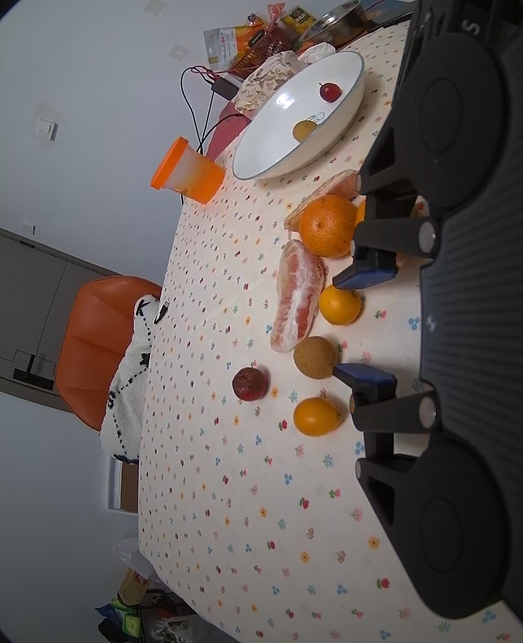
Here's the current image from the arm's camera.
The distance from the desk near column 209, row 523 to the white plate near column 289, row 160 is 32.8 cm.
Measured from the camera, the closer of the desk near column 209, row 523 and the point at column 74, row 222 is the desk near column 209, row 523.
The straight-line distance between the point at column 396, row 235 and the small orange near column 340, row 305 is 9.1 cm.
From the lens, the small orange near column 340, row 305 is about 16.5 cm away.
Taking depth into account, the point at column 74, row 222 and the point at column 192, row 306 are 135.3 cm apart.
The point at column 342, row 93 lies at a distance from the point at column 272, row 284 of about 24.1 cm.
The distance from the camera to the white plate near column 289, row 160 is 23.6 cm.
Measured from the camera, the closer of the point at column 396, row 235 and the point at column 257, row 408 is the point at column 396, row 235.
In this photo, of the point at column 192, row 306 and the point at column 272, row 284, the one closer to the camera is the point at column 272, row 284.
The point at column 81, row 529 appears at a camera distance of 101.6 cm.
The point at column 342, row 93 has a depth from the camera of 25.8 cm.
